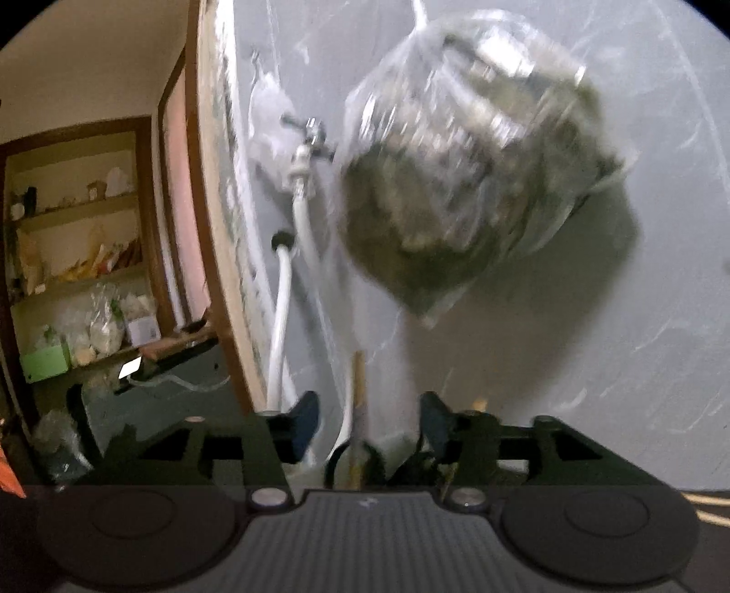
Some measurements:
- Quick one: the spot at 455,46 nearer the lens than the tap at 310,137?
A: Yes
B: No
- A
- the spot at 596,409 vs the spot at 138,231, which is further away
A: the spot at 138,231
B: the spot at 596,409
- A
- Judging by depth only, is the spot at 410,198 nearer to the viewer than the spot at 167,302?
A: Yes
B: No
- A
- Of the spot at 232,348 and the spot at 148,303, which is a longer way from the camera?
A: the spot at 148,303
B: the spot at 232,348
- A
